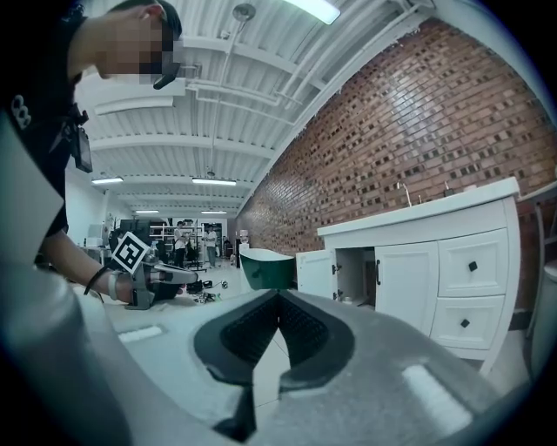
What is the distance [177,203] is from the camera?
4776 millimetres

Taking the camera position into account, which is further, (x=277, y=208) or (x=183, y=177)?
(x=183, y=177)

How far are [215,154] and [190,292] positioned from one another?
9.822 ft

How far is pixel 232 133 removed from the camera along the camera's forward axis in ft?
7.58

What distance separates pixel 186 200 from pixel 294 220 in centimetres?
511.1

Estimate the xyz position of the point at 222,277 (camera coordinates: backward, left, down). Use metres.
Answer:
(-2.998, 1.428, 1.349)

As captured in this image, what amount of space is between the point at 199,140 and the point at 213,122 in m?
0.51

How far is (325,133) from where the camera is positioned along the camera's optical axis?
1.45 metres

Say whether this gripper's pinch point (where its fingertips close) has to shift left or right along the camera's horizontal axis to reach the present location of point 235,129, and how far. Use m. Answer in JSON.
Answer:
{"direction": "left", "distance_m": 0.868}

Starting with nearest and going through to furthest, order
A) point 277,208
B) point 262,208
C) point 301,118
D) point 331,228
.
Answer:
point 331,228, point 301,118, point 277,208, point 262,208

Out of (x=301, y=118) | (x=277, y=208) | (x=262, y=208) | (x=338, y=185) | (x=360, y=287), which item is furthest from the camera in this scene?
(x=262, y=208)

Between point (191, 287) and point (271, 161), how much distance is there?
3.01 m

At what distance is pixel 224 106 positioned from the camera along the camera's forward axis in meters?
1.68

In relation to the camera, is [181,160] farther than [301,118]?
Yes

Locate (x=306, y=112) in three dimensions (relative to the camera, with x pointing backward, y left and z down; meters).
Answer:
(-1.608, -0.400, -1.641)

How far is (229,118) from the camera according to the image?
75.71 inches

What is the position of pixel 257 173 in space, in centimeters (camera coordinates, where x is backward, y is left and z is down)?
(-392.1, 70.4, -153.2)

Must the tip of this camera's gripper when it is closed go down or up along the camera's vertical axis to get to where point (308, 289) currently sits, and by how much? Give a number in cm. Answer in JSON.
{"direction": "down", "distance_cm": 31.3}

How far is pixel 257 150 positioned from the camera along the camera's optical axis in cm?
274.8

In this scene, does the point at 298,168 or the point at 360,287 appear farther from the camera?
the point at 298,168

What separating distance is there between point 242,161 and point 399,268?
3.68 meters

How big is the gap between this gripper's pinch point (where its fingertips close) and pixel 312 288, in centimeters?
68.5

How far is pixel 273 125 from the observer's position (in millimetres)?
2227

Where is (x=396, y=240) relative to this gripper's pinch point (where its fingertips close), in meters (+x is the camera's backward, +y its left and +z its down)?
(-0.369, -0.528, 0.026)

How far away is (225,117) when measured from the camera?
1.89 metres

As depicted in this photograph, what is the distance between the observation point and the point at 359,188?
1.09 metres

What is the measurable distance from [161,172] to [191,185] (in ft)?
3.73
